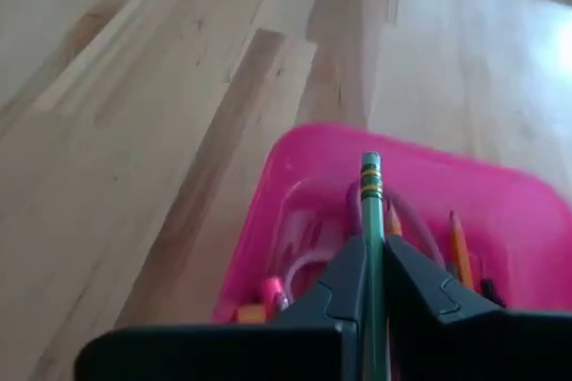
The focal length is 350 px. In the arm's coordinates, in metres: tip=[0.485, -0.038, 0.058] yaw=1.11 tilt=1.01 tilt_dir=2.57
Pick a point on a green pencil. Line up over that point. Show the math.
Green pencil: at (371, 184)
Spot straight below the gripper: (340, 304)
Gap right in the picture: about -0.001 m
Gap up in the picture: about 0.018 m
Picture right, in the arm's axes = (cos(yaw), sin(yaw)) = (cos(1.11), sin(1.11)) = (0.445, 0.896)
Picture up, in the arm's axes = (-sin(yaw), cos(yaw)) = (-0.896, 0.445)
Move = gap right * picture right + gap up * picture up = -0.001 * (0.445, 0.896) + 0.018 * (-0.896, 0.445) = (-0.017, 0.007) m
Goal = tip + move = (0.485, -0.038) + (-0.017, 0.007) = (0.468, -0.031) m
Length of the move = sqrt((-0.017)^2 + 0.007^2) = 0.018 m
Lined up before moving (within 0.02 m)? 0.018 < 0.02, so yes
